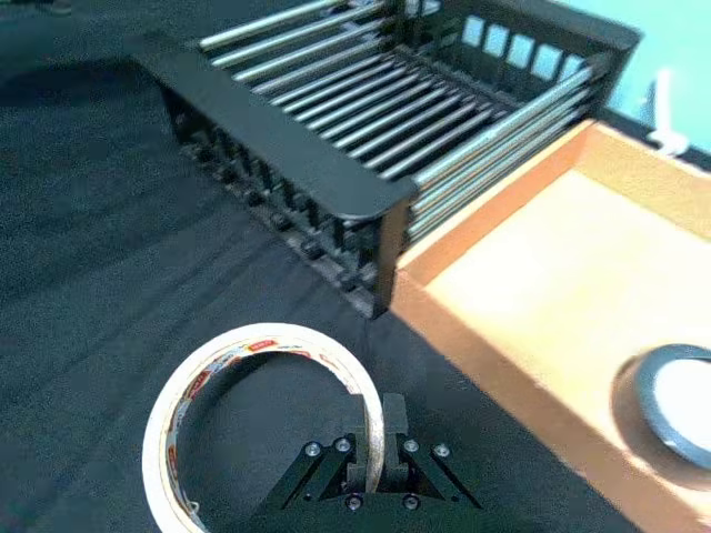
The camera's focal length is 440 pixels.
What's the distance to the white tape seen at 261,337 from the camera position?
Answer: I'd say 7.5 in.
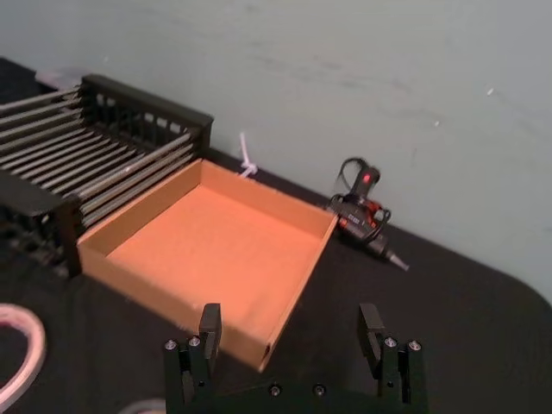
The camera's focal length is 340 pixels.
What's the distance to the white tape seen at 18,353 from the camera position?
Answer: I'd say 10.0 in.
